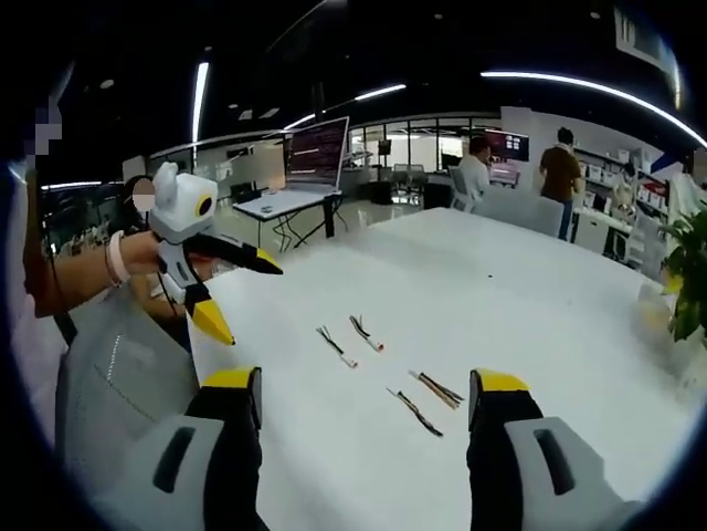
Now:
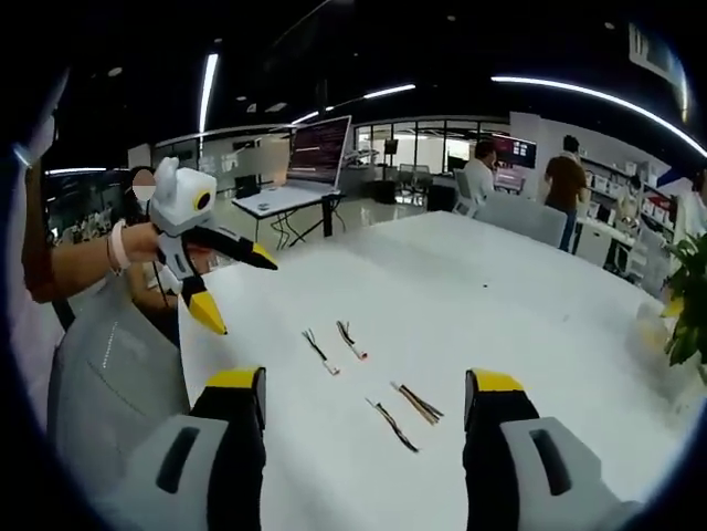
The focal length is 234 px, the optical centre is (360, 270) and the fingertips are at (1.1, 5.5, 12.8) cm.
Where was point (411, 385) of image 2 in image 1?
[428, 373]
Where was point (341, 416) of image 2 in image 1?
[363, 407]
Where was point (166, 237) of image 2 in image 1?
[167, 244]
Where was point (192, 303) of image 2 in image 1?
[196, 312]
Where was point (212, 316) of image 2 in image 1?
[218, 325]
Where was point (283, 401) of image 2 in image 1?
[294, 398]
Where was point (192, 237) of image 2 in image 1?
[194, 246]
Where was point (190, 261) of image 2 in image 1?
[193, 269]
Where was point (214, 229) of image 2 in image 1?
[216, 236]
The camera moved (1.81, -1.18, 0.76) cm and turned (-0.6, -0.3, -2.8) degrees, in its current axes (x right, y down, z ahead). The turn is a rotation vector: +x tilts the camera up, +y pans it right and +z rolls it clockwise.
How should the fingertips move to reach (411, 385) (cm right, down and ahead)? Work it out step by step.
Match in image 1: (428, 373)
Lens distortion: too large to triangulate
Depth by eye ≈ 26.7 cm
Right of the camera ≈ 6.5 cm
Down from the camera ≈ 14.7 cm
From the fingertips = (right, down, depth) - fingertips = (6.5, 14.7, 26.7) - (1.1, 5.5, 12.8) = (5.4, 9.2, 13.9) cm
Is that point where the fingertips would close? no
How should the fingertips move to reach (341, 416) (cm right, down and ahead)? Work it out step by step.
Match in image 1: (363, 407)
Lens distortion: too large to triangulate
Depth by eye ≈ 23.0 cm
Right of the camera ≈ -2.1 cm
Down from the camera ≈ 16.7 cm
From the fingertips = (right, down, depth) - fingertips = (-2.1, 16.7, 23.0) - (1.1, 5.5, 12.8) = (-3.2, 11.2, 10.2) cm
Is that point where the fingertips would close? no
